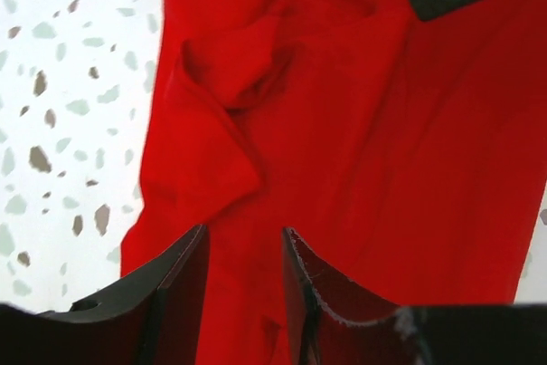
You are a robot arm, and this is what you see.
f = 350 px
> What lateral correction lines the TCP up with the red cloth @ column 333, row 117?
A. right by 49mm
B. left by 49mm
A. right by 49mm
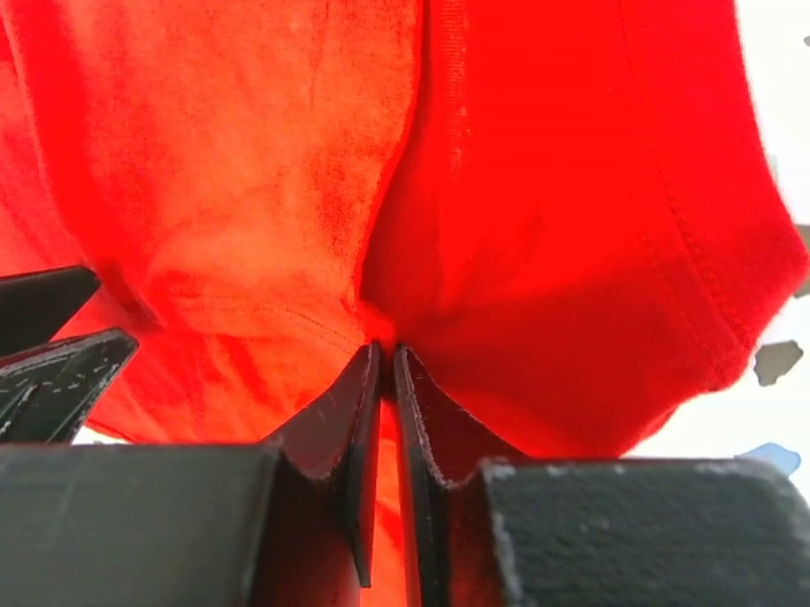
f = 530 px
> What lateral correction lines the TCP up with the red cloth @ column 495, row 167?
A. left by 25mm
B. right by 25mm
B. right by 25mm
